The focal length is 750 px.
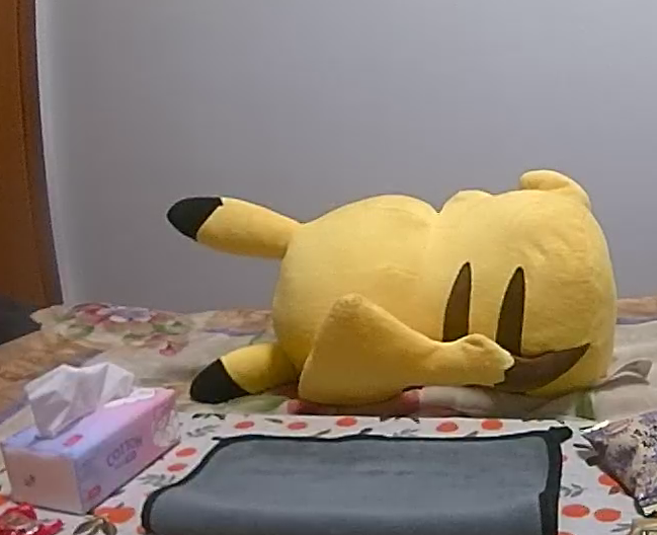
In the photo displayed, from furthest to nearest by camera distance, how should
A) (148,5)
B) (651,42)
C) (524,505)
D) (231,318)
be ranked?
(148,5) > (651,42) > (231,318) > (524,505)

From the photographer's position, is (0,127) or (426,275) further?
(0,127)

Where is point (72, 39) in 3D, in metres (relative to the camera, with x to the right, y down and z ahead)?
(-0.789, -0.702, 2.112)

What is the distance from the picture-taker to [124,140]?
211.6 cm

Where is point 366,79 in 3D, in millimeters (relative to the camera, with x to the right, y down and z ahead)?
(85, -481, 1881)

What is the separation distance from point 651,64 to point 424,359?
1.29 meters

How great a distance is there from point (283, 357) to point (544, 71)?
1.17 m

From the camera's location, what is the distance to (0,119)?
6.508ft

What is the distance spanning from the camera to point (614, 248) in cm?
176.9

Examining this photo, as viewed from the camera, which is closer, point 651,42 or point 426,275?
point 426,275

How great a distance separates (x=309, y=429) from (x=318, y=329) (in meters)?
0.10

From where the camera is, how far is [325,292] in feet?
2.65

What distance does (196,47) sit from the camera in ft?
6.57

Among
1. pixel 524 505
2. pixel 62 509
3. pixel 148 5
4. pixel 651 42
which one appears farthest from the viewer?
pixel 148 5

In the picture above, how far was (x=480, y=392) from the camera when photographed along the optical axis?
0.80m

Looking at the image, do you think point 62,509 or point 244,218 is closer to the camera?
point 62,509

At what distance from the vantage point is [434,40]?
5.957 feet

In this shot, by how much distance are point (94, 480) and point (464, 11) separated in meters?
1.53

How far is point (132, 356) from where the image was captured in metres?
1.07

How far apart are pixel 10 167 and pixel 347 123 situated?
97.4 centimetres

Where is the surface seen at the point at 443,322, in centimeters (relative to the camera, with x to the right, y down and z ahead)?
(12.2, 5.8, 79.0)

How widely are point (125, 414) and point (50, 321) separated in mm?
612

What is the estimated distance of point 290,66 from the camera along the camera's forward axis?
1.93 meters
